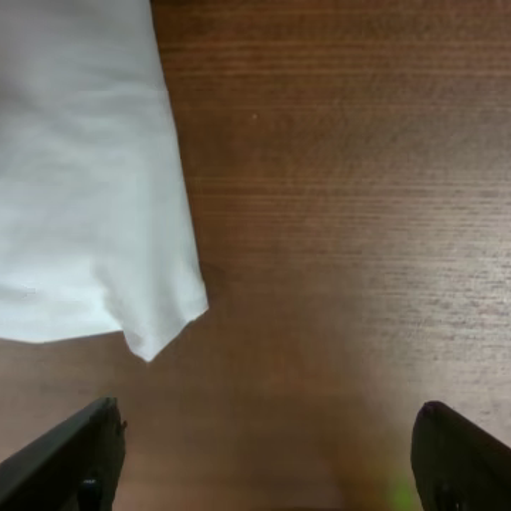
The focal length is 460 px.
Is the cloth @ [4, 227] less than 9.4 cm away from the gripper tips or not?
Nope
